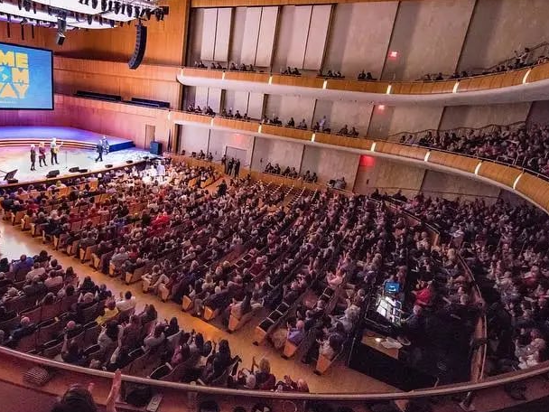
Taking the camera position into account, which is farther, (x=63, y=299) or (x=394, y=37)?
(x=394, y=37)

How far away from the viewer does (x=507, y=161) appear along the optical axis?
33.7 feet

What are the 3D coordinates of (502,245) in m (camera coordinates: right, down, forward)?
(5.44, 0.86, 8.97)

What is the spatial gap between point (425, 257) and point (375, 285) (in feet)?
5.88

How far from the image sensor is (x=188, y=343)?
196 inches

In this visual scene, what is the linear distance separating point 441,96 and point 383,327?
31.3 ft

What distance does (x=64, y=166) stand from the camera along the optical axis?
46.0 feet

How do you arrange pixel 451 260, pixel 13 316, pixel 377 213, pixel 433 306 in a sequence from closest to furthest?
pixel 13 316 < pixel 433 306 < pixel 451 260 < pixel 377 213

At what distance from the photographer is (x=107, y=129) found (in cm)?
2058

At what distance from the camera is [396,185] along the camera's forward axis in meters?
16.3

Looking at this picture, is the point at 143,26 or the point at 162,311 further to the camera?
the point at 143,26

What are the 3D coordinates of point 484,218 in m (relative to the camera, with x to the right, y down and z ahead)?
(6.30, 0.26, 11.16)

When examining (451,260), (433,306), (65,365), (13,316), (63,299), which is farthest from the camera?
(451,260)

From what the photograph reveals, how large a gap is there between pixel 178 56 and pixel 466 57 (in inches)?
571

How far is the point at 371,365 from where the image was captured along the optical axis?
244 inches

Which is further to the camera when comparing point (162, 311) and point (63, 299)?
point (162, 311)

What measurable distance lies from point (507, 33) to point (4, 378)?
676 inches

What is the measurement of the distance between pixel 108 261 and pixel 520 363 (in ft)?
25.4

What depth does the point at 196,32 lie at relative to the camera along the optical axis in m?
18.9

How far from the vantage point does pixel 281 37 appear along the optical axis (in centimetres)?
1716

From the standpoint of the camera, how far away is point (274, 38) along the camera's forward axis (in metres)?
17.2

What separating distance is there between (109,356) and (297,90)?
45.5ft

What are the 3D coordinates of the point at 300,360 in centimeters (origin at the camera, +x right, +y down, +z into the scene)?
(39, 263, 636)
